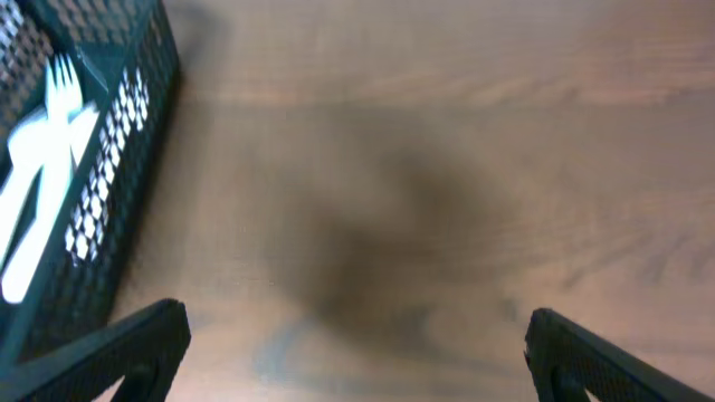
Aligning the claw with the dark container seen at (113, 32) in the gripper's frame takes 8 in left and 3 in up.
